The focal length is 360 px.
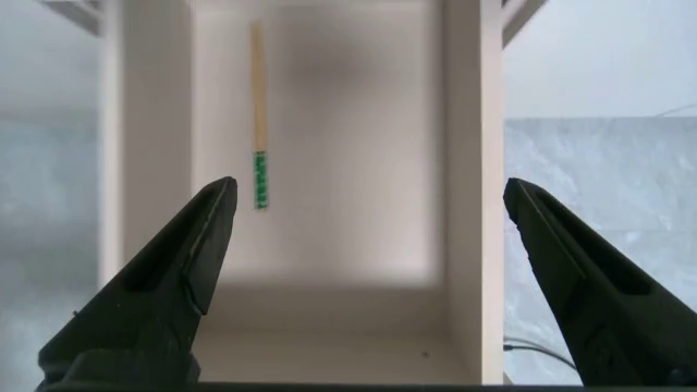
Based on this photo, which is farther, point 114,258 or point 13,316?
point 13,316

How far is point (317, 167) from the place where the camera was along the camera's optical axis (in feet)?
1.47

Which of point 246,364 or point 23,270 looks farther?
point 23,270

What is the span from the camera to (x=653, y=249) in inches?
30.04

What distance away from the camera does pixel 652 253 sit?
76.4cm

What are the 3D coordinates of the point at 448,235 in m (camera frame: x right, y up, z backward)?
(0.121, -0.049, -0.427)

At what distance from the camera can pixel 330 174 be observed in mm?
448

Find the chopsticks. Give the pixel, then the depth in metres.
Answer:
[259,120], 0.448 metres

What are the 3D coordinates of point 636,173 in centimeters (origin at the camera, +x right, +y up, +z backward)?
(60.9, 4.5, -74.1)

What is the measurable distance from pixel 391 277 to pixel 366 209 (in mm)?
92

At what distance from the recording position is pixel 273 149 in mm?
452

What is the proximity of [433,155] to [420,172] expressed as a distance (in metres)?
0.03

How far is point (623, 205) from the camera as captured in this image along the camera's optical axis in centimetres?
75.3

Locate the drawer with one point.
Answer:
(468, 163)

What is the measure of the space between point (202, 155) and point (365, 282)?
0.27m

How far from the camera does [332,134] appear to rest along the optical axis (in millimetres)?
444

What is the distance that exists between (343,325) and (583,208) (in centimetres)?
60.5

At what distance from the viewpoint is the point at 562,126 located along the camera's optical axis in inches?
29.18
